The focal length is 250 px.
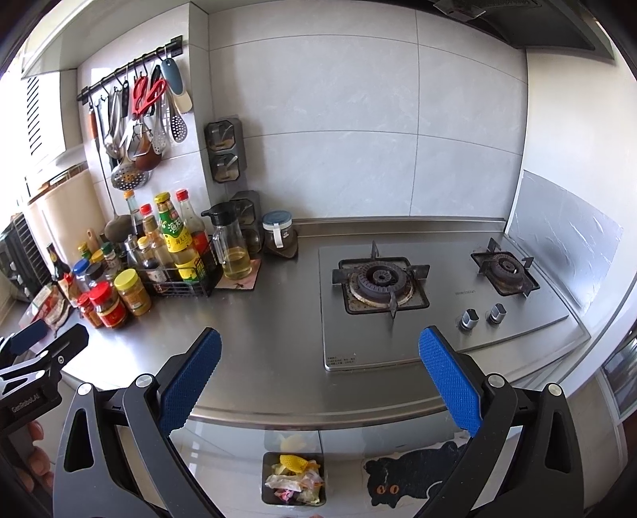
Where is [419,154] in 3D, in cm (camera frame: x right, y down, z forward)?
(31.3, -33.5, 66.2)

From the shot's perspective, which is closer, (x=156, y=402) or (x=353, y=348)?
(x=156, y=402)

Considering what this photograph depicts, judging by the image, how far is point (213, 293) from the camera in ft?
1.924

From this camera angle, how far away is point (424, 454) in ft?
2.591

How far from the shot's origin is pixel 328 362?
0.411m

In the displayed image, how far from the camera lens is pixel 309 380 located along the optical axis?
0.395 metres

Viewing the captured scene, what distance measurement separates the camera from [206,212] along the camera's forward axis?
1.692ft

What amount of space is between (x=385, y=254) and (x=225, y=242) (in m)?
0.433

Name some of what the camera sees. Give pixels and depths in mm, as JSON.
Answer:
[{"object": "stove", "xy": [380, 282], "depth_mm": 557}]

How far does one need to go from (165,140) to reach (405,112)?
0.665m

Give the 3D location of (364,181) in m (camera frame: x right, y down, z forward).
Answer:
(0.144, -0.249, 0.716)

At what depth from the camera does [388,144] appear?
0.647m

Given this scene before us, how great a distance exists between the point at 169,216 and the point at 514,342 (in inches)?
32.34

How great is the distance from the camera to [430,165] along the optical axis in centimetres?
68.2

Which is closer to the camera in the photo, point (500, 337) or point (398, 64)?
point (500, 337)

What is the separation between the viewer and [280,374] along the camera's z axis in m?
0.407

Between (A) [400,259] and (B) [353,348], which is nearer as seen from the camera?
(B) [353,348]

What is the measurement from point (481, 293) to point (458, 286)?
67mm
